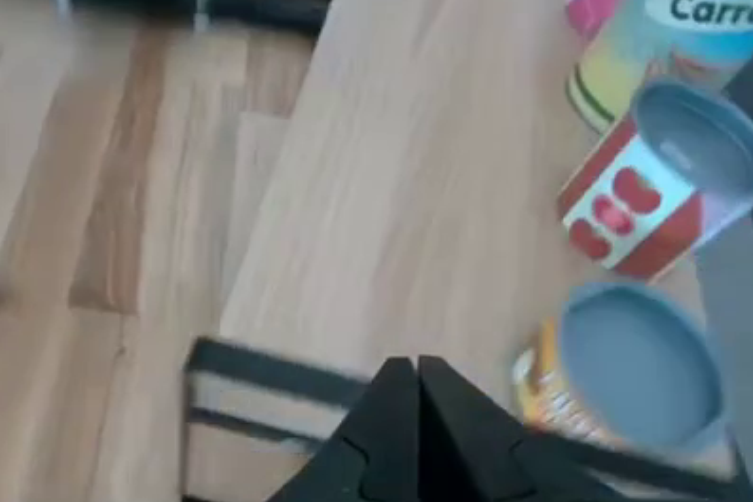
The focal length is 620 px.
Question: I'm about to grab the pink-labelled can at x=676, y=173. How wide is it? Roughly is fine.
Answer: 56 mm

Question: How much does the pink-labelled can at x=676, y=173 measure along its longest side? Roughly is fine.
Answer: 80 mm

Question: What's the distance to the pink-labelled can at x=676, y=173 from the camera position? Roughly is fine.
Answer: 221 mm

